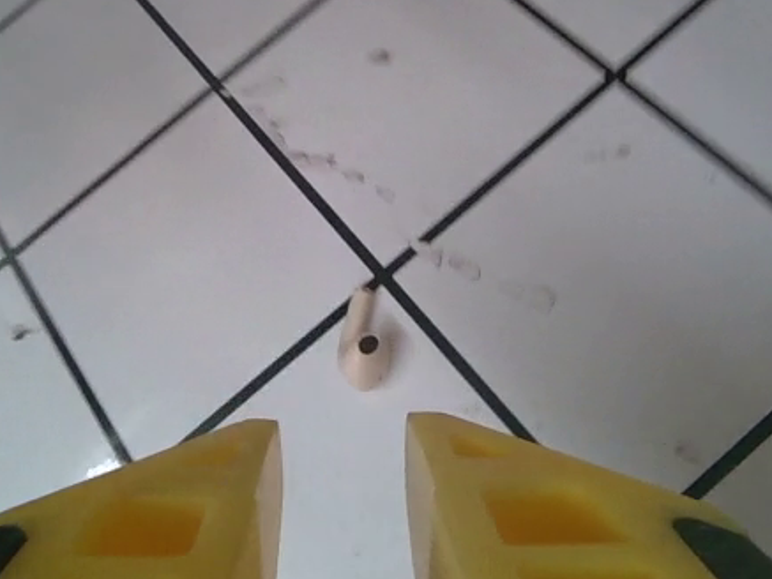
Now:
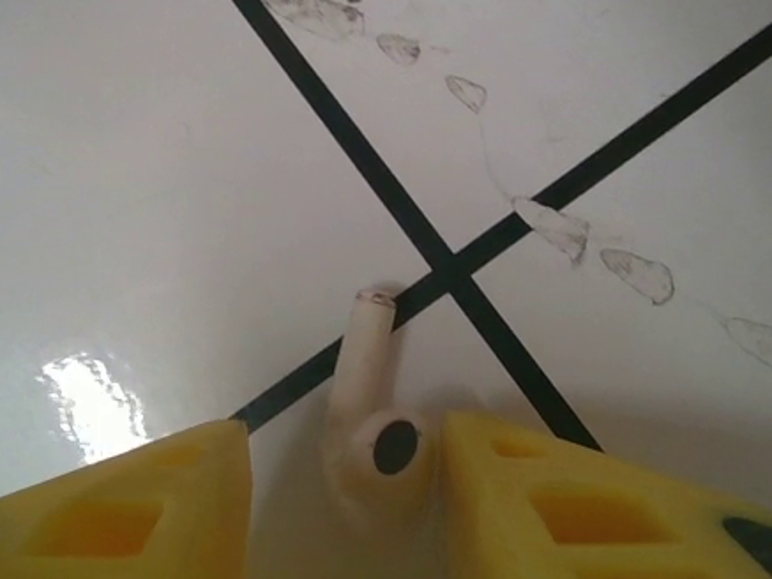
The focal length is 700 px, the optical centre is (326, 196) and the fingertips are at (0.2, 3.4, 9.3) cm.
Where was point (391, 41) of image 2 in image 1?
[350, 173]
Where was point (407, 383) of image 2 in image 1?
[369, 325]
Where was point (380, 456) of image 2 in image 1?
[362, 347]
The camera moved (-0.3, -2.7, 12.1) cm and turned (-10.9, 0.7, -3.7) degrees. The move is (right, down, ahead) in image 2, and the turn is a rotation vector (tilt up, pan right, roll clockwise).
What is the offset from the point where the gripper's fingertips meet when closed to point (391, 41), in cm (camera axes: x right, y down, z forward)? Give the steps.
In image 1: (350, 173)
Lens distortion: small
Without the rotation = (350, 173) rotated by (10.9, -0.7, 3.7) degrees = (348, 39)
Shift in x = 348 − 391 = -43 px
Pixels from centre = 348 − 326 = 22 px
Depth = (focal length × move right − pixels from centre × move ahead) ÷ shift = (700 × (-0.3) − 22 × 12.1) ÷ (-43) = (-210 − 266.2) ÷ (-43) = -476.2 ÷ (-43) = 11.1 cm
Right of the camera = (x − centre x) × depth ÷ focal length = (391 − 326) × 11.1 ÷ 700 = 1.0 cm
Down from the camera = (y − centre y) × depth ÷ focal length = (41 − 196) × 11.1 ÷ 700 = -2.5 cm
Offset = (right, down, depth) − fingertips = (1.0, -2.5, 11.1) − (0.2, 3.4, 9.3) = (0.8, -5.9, 1.8) cm
If I closed now, would that point be between the fingertips? no
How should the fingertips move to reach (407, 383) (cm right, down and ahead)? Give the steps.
In image 1: (369, 325)
Lens distortion: small
Without the rotation = (369, 325) rotated by (10.9, -0.7, 3.7) degrees = (356, 193)
Shift in y = 193 − 383 = -190 px
Pixels from centre = 193 − 196 = -3 px
Depth = (focal length × move down − pixels from centre × move ahead) ÷ shift = (700 × (-2.7) − (-3) × 12.1) ÷ (-190) = (-1890 − (-36.3)) ÷ (-190) = -1853.7 ÷ (-190) = 9.8 cm
Right of the camera = (x − centre x) × depth ÷ focal length = (407 − 326) × 9.8 ÷ 700 = 1.1 cm
Down from the camera = (y − centre y) × depth ÷ focal length = (383 − 196) × 9.8 ÷ 700 = 2.6 cm
Offset = (right, down, depth) − fingertips = (1.1, 2.6, 9.8) − (0.2, 3.4, 9.3) = (0.9, -0.8, 0.5) cm
If I closed now, would that point be between the fingertips? maybe
